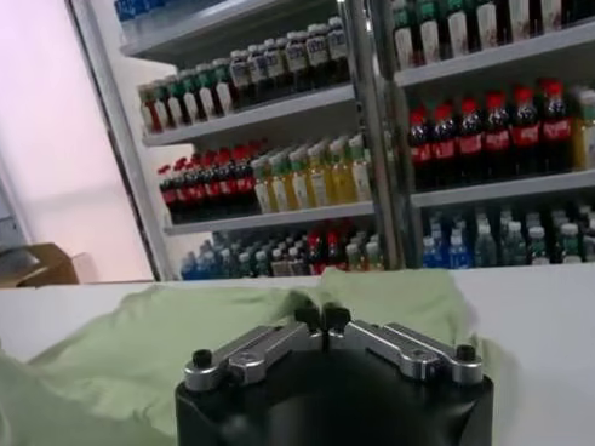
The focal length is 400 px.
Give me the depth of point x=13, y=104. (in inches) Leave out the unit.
103.5
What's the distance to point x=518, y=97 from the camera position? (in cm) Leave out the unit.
107.2
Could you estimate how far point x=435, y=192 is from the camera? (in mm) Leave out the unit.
1170
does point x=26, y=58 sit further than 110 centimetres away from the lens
yes
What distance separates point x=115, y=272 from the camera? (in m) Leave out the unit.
2.815
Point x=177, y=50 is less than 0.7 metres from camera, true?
no
